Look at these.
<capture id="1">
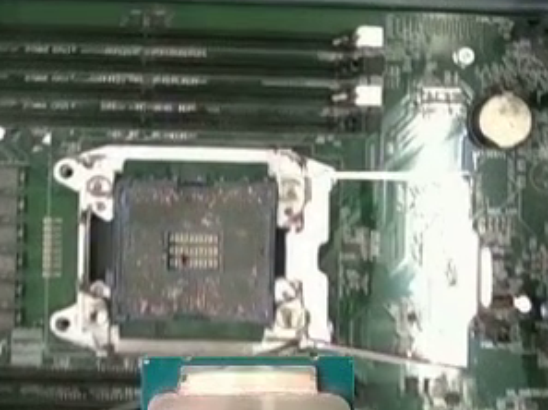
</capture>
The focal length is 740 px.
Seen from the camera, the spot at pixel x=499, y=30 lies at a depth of 28 centimeters.
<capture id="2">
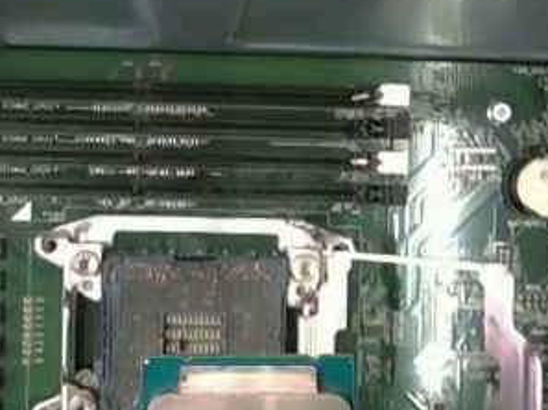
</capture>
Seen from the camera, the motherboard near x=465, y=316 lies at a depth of 25 centimeters.
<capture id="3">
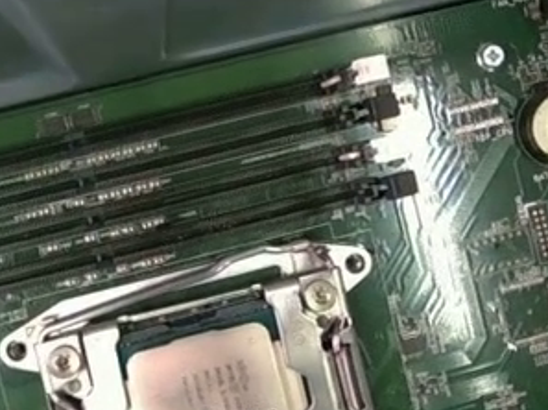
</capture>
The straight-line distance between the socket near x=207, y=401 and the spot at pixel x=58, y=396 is 4 centimeters.
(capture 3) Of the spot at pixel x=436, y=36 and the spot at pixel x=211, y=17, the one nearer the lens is the spot at pixel x=211, y=17.
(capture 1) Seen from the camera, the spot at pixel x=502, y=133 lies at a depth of 28 centimeters.
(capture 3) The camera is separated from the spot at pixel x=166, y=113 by 19 centimeters.
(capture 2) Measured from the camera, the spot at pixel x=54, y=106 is 23 centimeters away.
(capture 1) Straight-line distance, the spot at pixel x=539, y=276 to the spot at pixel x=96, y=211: 17 centimeters.
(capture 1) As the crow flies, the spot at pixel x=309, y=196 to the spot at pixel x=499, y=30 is 10 centimeters.
